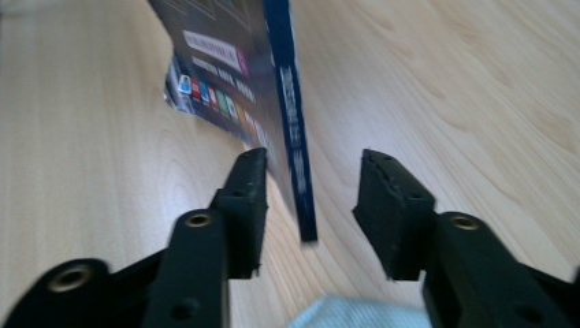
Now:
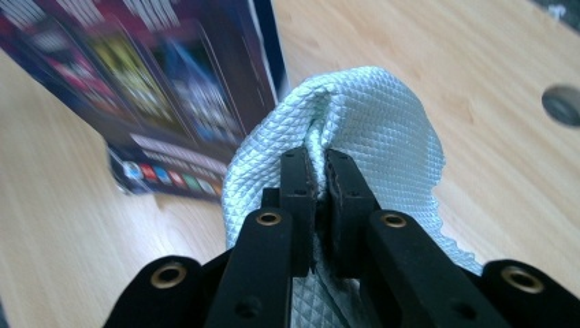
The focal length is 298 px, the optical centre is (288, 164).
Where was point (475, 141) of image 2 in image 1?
[571, 172]
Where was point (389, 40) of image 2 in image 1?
[478, 36]
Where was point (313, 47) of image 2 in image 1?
[386, 28]
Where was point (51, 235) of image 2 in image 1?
[61, 162]
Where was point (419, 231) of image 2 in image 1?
on the gripper
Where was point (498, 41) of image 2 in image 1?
out of view
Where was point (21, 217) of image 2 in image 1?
[39, 138]
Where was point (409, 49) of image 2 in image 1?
[502, 50]
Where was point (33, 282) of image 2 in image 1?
[30, 205]
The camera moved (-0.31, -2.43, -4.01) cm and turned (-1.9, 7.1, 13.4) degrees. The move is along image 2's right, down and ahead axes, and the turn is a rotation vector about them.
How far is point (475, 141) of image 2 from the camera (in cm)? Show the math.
Same point in image 1: (571, 172)
Lens distortion: small
With the camera's turn undone = (571, 172) rotated by (1.9, -7.1, -13.4) degrees = (503, 106)
Disparity in y = 106 - 141 = -35 px
Pixels from centre = 106 - 164 = -58 px
Depth = (focal length * move down - pixels from centre * move ahead) / disparity = (298 * (-2.43) - (-58) * (-4.01)) / (-35) = (-724.14 - 232.58) / (-35) = -956.72 / (-35) = 27.3 cm
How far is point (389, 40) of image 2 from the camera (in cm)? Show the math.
Same point in image 1: (478, 36)
Lens distortion: small
With the camera's turn undone = (478, 36) rotated by (1.9, -7.1, -13.4) degrees = (399, -2)
Disparity in y = -2 - 40 = -42 px
Pixels from centre = -2 - 164 = -166 px
Depth = (focal length * move down - pixels from centre * move ahead) / disparity = (298 * (-2.43) - (-166) * (-4.01)) / (-42) = (-724.14 - 665.66) / (-42) = -1389.8 / (-42) = 33.1 cm
